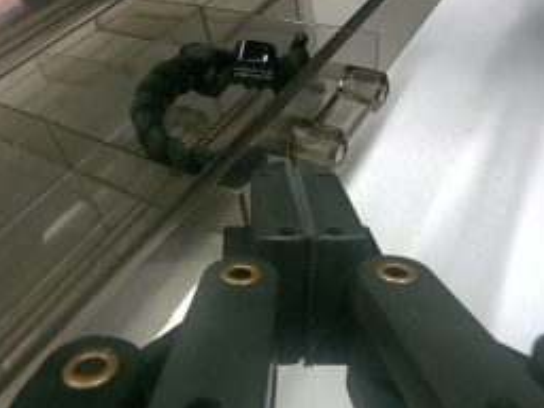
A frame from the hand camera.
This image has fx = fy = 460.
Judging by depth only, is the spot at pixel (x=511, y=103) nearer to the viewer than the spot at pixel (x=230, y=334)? no
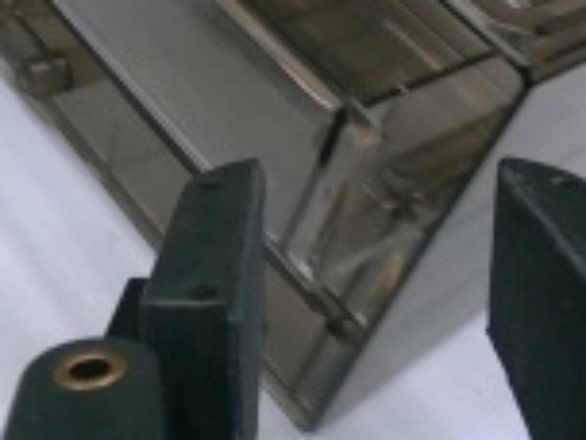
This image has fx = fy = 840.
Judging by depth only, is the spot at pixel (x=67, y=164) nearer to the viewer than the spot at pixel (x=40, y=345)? no
